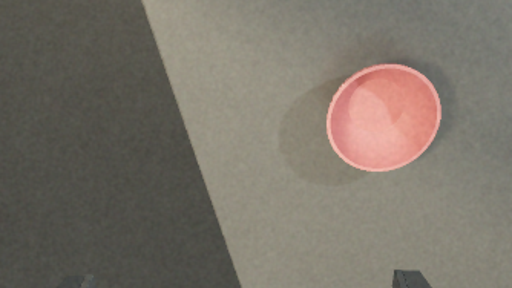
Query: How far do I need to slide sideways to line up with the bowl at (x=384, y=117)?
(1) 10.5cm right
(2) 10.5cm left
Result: (1) 10.5cm right
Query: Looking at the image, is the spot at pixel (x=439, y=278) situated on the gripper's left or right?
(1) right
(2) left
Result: (1) right
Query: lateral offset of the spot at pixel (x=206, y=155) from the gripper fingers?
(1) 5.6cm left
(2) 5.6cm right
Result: (1) 5.6cm left
